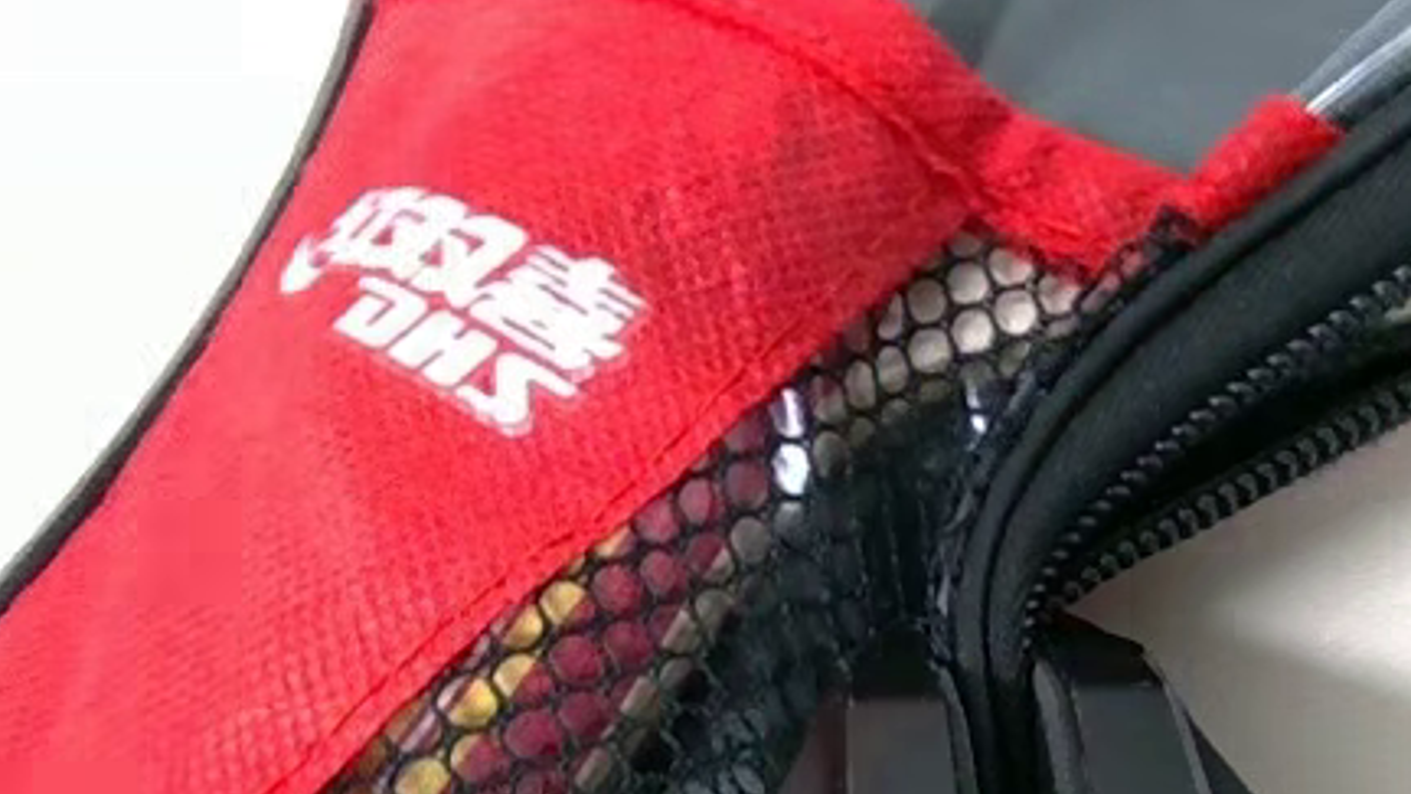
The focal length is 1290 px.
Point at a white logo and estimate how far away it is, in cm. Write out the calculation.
Pixel: (547, 308)
Edge pixels: (414, 374), (506, 223)
Apparent size = √((506 − 414)² + (374 − 223)²) = 177 px
Real size ≈ 1.4 cm
Distance = focal length × real size ÷ apparent size = 1290 × 1.4 ÷ 177 = 10.2 cm
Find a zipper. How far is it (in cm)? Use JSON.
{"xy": [1089, 553], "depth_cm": 8.8}
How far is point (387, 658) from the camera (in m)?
0.091
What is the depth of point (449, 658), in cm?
9.1
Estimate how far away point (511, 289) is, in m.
0.100
